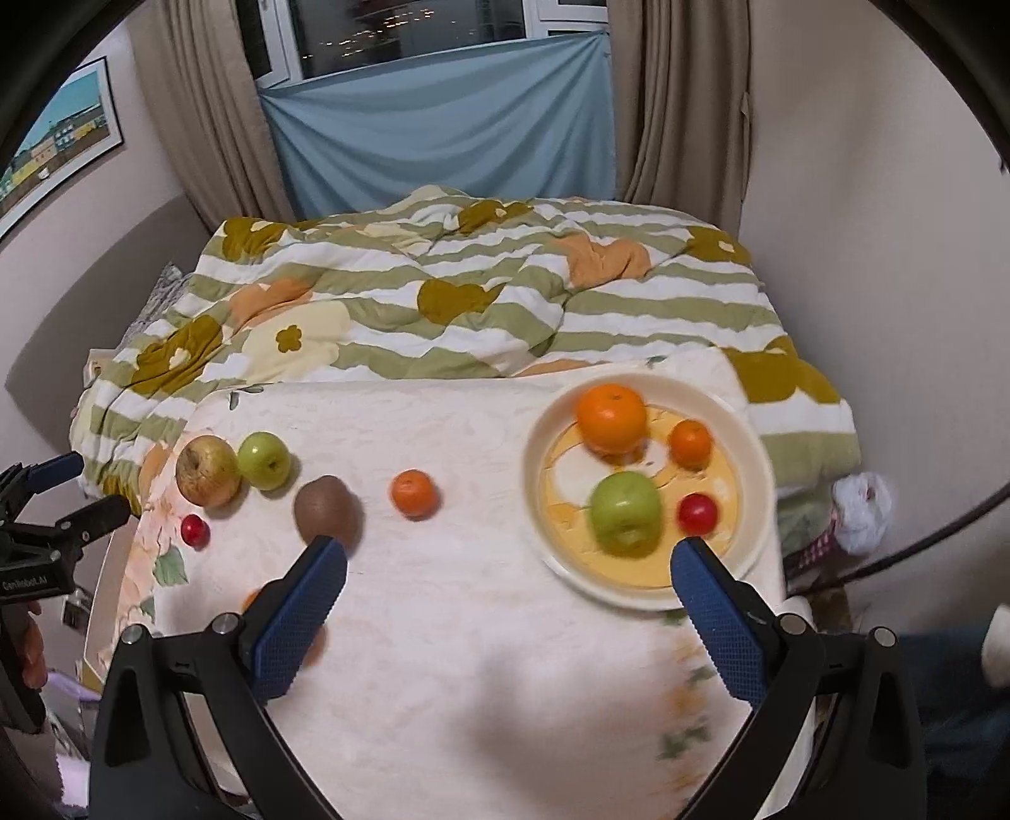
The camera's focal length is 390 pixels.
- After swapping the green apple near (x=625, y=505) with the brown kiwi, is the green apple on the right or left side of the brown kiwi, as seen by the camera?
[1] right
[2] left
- 2
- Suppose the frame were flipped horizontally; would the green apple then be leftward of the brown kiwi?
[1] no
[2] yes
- 2
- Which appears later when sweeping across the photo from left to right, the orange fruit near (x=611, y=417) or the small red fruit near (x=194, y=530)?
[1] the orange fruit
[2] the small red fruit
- 1
